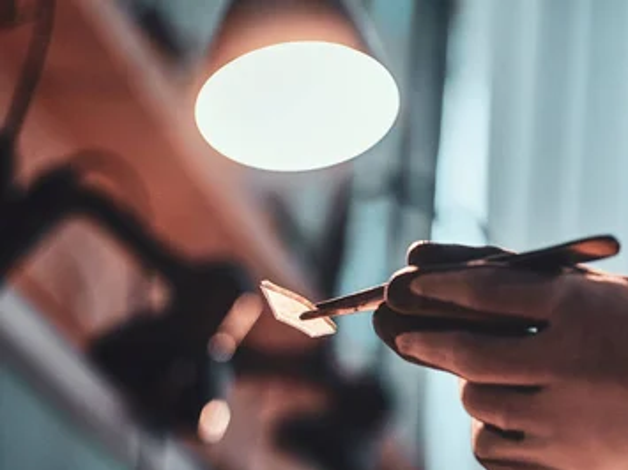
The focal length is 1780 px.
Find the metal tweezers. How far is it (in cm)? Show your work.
Location: (519, 260)
Endpoints: (299, 317), (618, 242)
Size in the image = sqrt((618 - 299)^2 + (317 - 242)^2) = 328 px
Actual size: about 12.0 cm
Depth = focal length * actual size / size in the image = 1780 * 12.0 / 328 = 65.1 cm
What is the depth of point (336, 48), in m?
0.906
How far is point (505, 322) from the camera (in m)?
0.650
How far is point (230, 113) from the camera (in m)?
0.889
